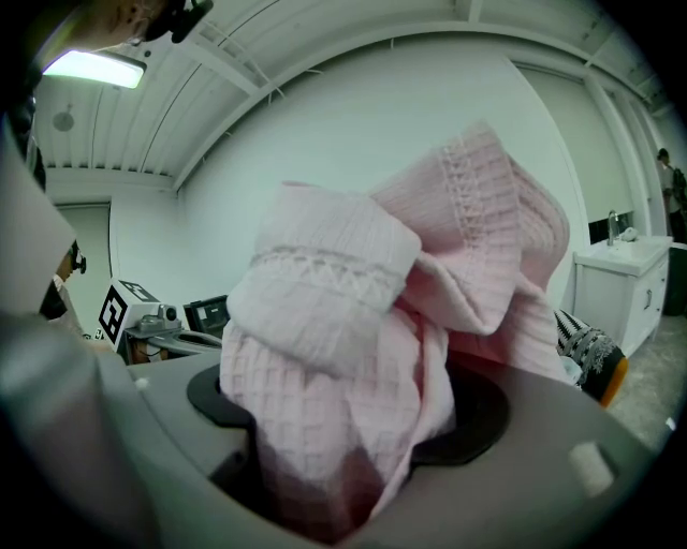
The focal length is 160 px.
Query: What's the distance to point [250, 162] from the camera position?
Result: ~45.8 in
Query: What's the distance to point [339, 151] from the camera position?
Result: ~35.9 in
Query: What's the distance to point [208, 296] from the camera position?
Result: ~65.9 in
Query: What's the distance to point [204, 195] from the camera position?
Result: ~57.9 in
Query: What's the distance to point [244, 146] from the camera position?
Result: ~45.8 in
Query: What's the distance to point [291, 125] from the camera position?
Result: ~38.6 in
Query: Range to point [322, 173]?
Result: ~38.4 in
